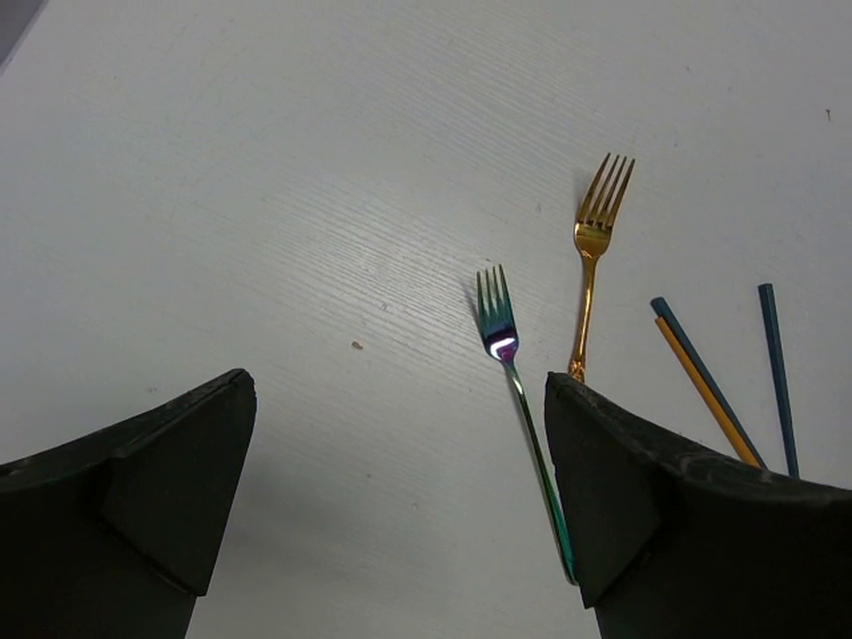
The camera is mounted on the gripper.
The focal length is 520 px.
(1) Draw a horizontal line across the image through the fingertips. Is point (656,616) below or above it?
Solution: below
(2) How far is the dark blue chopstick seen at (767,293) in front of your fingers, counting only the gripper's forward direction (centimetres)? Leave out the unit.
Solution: 17.4
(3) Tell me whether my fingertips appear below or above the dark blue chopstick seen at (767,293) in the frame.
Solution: below
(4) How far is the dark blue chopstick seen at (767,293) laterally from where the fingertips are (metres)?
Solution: 0.257 to the right
